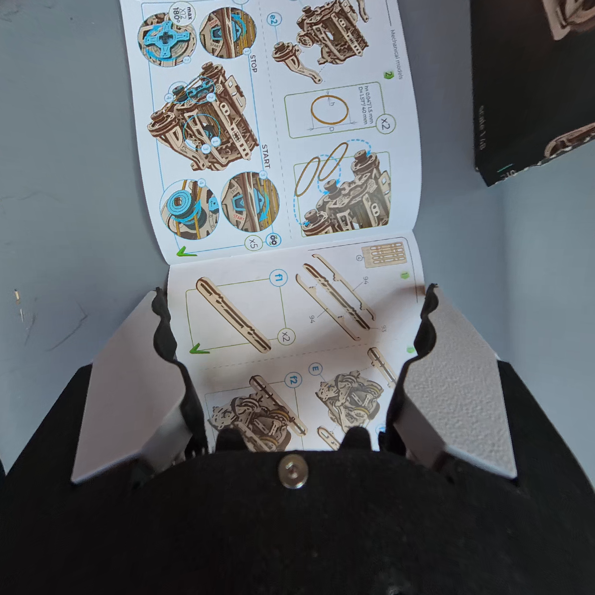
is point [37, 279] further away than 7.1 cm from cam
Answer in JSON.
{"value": true}
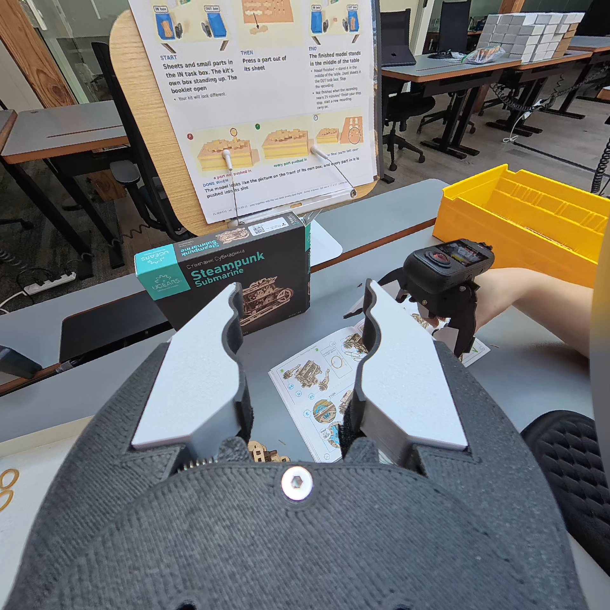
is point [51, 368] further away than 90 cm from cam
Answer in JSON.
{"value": false}
